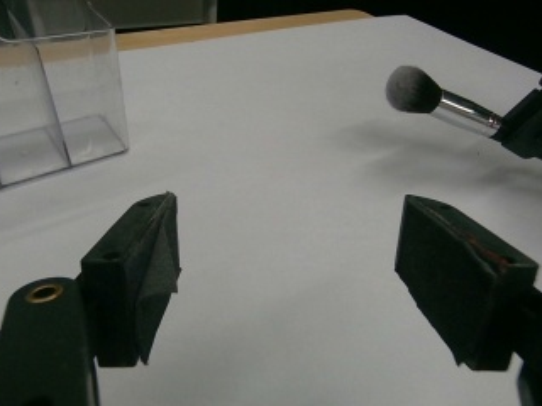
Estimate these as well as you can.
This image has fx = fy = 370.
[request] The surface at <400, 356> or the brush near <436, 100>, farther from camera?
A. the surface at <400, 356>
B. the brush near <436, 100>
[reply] B.
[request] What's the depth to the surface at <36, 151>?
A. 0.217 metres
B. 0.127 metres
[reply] A.
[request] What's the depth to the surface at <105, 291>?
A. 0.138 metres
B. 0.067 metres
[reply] B.
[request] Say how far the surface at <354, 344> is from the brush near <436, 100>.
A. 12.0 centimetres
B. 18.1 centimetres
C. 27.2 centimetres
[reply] B.
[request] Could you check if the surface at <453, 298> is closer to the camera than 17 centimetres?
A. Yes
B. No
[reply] A.
